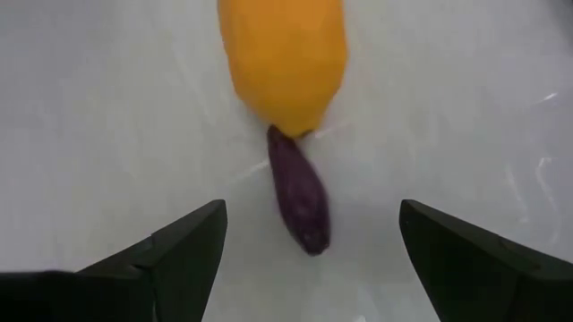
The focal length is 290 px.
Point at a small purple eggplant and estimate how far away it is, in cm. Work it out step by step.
Pixel: (300, 191)
Edges: (276, 194), (321, 183)
Size in pixels = √((321 − 276)² + (194 − 183)²) = 46 px
True size ≈ 2.0 cm
Distance from the camera = focal length × true size ÷ size in pixels = 290 × 2.0 ÷ 46 = 12.6 cm
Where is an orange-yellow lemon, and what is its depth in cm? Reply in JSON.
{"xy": [285, 63], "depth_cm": 9.9}
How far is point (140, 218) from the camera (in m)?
0.134
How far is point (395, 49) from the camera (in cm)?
14.7
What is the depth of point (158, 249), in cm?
6.7
